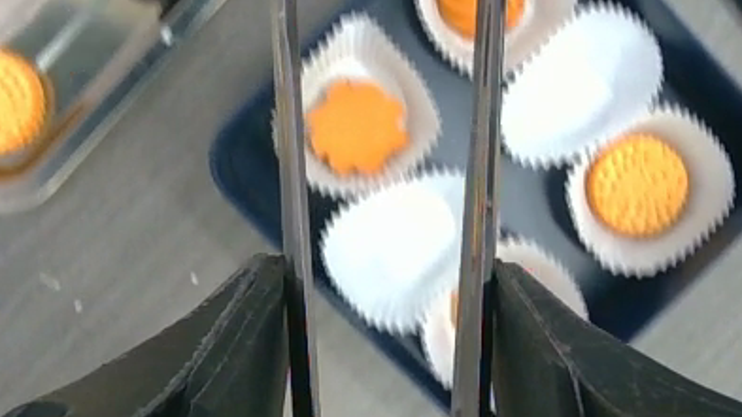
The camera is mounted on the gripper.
### To bring the smooth orange cookie at (639, 185) to the middle of the view, should the image content be dragged right or left?
A: right
B: left
B

### Viewed in portrait after an anticlockwise quarter-turn, does the smooth orange cookie at (639, 185) lie toward the bottom or top?
A: top
B: bottom
A

